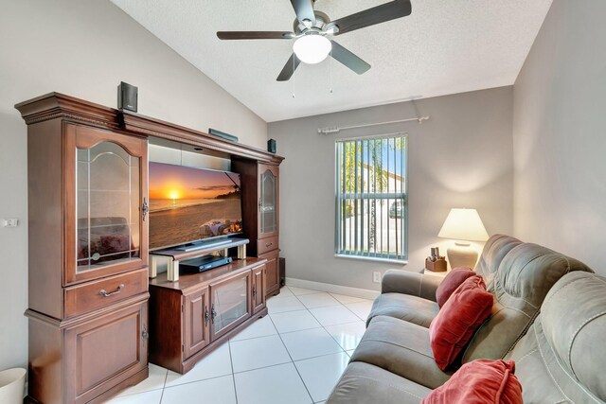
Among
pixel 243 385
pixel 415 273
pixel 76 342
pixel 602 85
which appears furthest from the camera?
pixel 415 273

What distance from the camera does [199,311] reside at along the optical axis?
2.14m

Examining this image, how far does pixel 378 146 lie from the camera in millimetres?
3377

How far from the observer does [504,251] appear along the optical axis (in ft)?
5.41

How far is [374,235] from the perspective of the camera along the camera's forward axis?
11.3 feet

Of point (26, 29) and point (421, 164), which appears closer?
point (26, 29)

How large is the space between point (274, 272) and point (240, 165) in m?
1.48

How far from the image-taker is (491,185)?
9.23 feet

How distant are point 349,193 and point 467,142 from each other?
146 centimetres

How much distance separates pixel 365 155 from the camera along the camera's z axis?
3445mm

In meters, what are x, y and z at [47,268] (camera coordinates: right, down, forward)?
(-1.56, 0.40, 1.60)

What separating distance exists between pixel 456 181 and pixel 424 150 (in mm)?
496

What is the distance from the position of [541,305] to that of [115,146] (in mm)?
2555

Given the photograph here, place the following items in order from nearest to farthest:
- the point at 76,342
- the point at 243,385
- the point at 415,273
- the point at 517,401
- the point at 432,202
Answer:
the point at 517,401 → the point at 76,342 → the point at 243,385 → the point at 415,273 → the point at 432,202

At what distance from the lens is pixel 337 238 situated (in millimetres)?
3631

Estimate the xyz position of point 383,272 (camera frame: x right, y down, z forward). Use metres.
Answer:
(1.02, 0.89, 3.34)

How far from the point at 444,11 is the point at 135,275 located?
9.78 ft

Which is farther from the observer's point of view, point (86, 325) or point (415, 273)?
point (415, 273)

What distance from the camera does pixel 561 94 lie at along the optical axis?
1.63 m

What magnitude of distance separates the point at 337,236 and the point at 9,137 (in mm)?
3182

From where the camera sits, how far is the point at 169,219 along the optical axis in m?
2.31

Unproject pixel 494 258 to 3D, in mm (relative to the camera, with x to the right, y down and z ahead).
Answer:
(1253, 371, 1713)

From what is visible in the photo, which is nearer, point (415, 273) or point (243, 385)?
point (243, 385)
